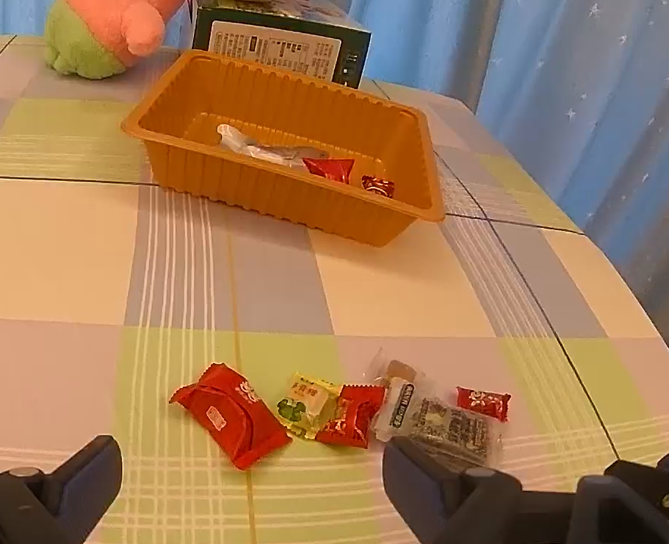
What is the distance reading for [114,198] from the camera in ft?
1.446

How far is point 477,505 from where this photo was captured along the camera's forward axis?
0.085m

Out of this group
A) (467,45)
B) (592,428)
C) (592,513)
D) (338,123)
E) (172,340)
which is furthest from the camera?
(467,45)

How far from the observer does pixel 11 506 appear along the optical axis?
0.072m

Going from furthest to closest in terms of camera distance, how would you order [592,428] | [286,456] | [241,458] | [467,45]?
[467,45] > [592,428] > [286,456] > [241,458]

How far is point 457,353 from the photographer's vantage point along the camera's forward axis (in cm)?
41.7

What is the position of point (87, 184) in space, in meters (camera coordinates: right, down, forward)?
(-0.215, -0.081, 0.445)

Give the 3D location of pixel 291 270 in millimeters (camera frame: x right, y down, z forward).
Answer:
(-34, -1, 434)

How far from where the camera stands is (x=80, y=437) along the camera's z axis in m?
0.269

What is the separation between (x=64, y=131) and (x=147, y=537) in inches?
16.69

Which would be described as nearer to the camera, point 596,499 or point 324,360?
point 596,499

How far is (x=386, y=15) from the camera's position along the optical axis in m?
0.934

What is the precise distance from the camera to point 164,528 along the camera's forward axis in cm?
24.6

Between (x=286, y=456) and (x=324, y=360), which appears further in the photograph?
(x=324, y=360)

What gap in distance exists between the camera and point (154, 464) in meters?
0.272

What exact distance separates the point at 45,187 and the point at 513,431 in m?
0.426

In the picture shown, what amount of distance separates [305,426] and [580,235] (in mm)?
490

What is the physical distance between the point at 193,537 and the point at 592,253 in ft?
1.846

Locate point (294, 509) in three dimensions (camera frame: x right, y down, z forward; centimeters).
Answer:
(-1.9, 12.9, 27.8)

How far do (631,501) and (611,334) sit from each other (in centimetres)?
48.2

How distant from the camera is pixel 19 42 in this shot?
0.675 meters

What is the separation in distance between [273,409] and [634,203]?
3.573ft

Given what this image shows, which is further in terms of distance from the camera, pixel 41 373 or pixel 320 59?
pixel 320 59
